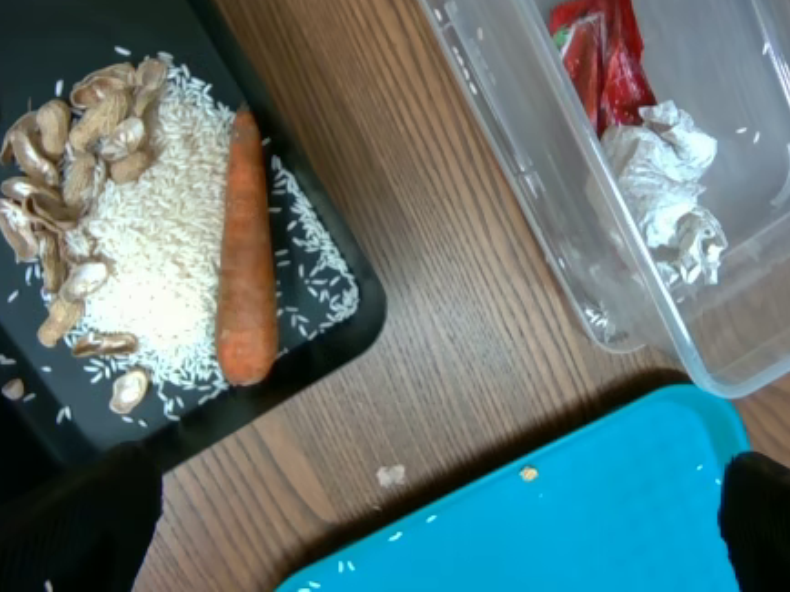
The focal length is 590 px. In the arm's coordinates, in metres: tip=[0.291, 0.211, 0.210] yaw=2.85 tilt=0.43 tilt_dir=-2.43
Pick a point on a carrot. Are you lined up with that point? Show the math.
Carrot: at (248, 325)
Going straight down, the gripper lands at: (342, 293)
Gap right in the picture ≈ -0.043 m
Gap up in the picture ≈ -0.009 m
Picture right, in the arm's axes = (cos(yaw), sin(yaw)) = (cos(2.85), sin(2.85)) = (-0.958, 0.287)
Picture up, in the arm's axes = (-sin(yaw), cos(yaw)) = (-0.287, -0.958)
Move = gap right × picture right + gap up × picture up = -0.043 × (-0.958, 0.287) + (-0.009) × (-0.287, -0.958) = (0.044, -0.004) m
New position = tip + move = (0.291, 0.211) + (0.044, -0.004) = (0.335, 0.207) m
Distance to move = √(0.044² + (-0.004)²) = 0.044 m
Lined up (within 0.02 m)? 0.044 ≥ 0.02, so no
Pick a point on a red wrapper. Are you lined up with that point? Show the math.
Red wrapper: at (592, 20)
Going straight down, the gripper lands at: (342, 293)
Gap right in the picture ≈ 0.121 m
Gap up in the picture ≈ 0.137 m
Picture right, in the arm's axes = (cos(yaw), sin(yaw)) = (cos(2.85), sin(2.85)) = (-0.958, 0.287)
Picture up, in the arm's axes = (-sin(yaw), cos(yaw)) = (-0.287, -0.958)
Move = gap right × picture right + gap up × picture up = 0.121 × (-0.958, 0.287) + 0.137 × (-0.287, -0.958) = (-0.155, -0.097) m
New position = tip + move = (0.291, 0.211) + (-0.155, -0.097) = (0.136, 0.114) m
Distance to move = √((-0.155)² + (-0.097)²) = 0.183 m
Lined up (within 0.02 m)? 0.183 ≥ 0.02, so no
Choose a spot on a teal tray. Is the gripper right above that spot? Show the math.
Teal tray: at (599, 527)
Going straight down, the gripper lands at: (342, 293)
Gap right in the picture ≈ 0.150 m
Gap up in the picture ≈ -0.146 m
Picture right, in the arm's axes = (cos(yaw), sin(yaw)) = (cos(2.85), sin(2.85)) = (-0.958, 0.287)
Picture up, in the arm's axes = (-sin(yaw), cos(yaw)) = (-0.287, -0.958)
Move = gap right × picture right + gap up × picture up = 0.150 × (-0.958, 0.287) + (-0.146) × (-0.287, -0.958) = (-0.102, 0.183) m
New position = tip + move = (0.291, 0.211) + (-0.102, 0.183) = (0.189, 0.394) m
Distance to move = √((-0.102)² + 0.183²) = 0.210 m
Lined up (within 0.02 m)? 0.210 ≥ 0.02, so no
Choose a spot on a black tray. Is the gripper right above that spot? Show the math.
Black tray: at (13, 6)
Going straight down, the gripper lands at: (342, 293)
Gap right in the picture ≈ -0.140 m
Gap up in the picture ≈ 0.130 m
Picture right, in the arm's axes = (cos(yaw), sin(yaw)) = (cos(2.85), sin(2.85)) = (-0.958, 0.287)
Picture up, in the arm's axes = (-sin(yaw), cos(yaw)) = (-0.287, -0.958)
Move = gap right × picture right + gap up × picture up = -0.140 × (-0.958, 0.287) + 0.130 × (-0.287, -0.958) = (0.097, -0.165) m
New position = tip + move = (0.291, 0.211) + (0.097, -0.165) = (0.388, 0.046) m
Distance to move = √(0.097² + (-0.165)²) = 0.191 m
Lined up (within 0.02 m)? 0.191 ≥ 0.02, so no
